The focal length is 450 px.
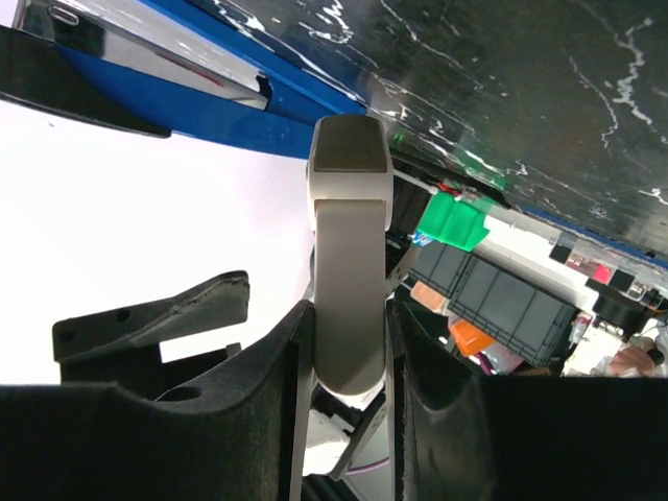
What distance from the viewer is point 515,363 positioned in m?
2.38

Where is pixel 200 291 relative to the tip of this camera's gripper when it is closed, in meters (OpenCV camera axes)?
(-0.068, 0.000, 0.070)

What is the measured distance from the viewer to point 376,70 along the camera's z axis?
140 mm

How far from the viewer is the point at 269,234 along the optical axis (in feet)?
2.38

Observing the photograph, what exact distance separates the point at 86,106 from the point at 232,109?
0.06 m

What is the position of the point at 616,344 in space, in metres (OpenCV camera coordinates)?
(0.649, 0.217, 0.977)

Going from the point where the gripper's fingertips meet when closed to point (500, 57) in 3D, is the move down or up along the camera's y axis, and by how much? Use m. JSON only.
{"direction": "up", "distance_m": 0.055}

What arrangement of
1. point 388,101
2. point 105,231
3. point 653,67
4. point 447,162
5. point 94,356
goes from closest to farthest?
point 653,67, point 388,101, point 94,356, point 447,162, point 105,231

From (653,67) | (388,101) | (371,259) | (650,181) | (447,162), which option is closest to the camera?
(653,67)

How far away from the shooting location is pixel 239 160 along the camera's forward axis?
0.64 m

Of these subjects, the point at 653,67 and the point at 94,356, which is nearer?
the point at 653,67

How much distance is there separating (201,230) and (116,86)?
485 mm

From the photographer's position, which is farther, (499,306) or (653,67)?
(499,306)

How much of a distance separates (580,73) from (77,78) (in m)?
0.17

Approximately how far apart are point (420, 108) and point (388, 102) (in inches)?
0.94

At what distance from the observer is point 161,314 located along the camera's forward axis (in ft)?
0.77

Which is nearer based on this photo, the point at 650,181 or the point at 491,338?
the point at 650,181

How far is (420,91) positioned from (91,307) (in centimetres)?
58.9

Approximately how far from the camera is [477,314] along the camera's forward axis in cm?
243.6

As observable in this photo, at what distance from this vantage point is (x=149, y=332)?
240mm

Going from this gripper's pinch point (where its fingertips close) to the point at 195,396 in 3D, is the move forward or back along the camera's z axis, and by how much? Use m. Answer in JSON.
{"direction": "back", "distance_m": 0.080}

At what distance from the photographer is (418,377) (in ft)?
0.26

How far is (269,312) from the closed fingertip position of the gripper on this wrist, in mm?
663

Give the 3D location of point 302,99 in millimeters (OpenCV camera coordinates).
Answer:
(-14, -71, 216)

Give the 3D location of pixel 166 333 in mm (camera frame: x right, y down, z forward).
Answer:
(-89, 45, 251)

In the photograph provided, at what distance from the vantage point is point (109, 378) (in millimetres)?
257

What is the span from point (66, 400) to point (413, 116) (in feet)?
0.57
